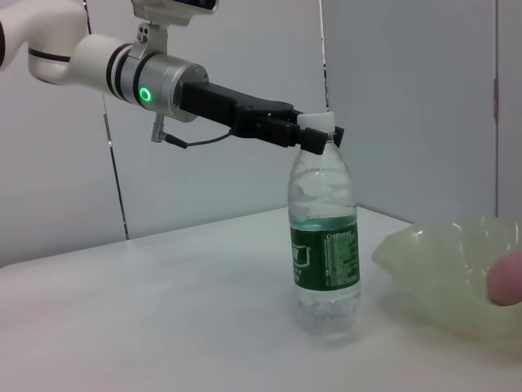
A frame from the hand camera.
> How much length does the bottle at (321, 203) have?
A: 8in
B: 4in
A
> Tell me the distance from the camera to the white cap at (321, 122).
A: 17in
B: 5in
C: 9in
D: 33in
A
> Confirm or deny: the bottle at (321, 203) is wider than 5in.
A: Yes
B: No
B
